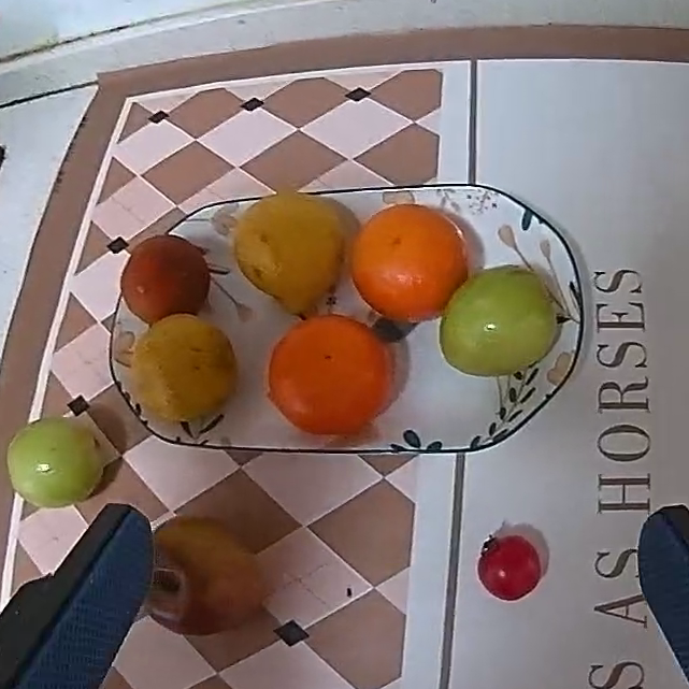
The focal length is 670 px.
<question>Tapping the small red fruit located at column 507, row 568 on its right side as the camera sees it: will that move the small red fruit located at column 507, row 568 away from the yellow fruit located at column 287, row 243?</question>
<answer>no</answer>
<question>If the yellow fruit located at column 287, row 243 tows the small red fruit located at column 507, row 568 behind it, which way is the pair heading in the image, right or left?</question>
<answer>left</answer>
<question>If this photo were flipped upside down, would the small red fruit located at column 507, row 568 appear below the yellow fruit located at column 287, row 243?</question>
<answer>no</answer>
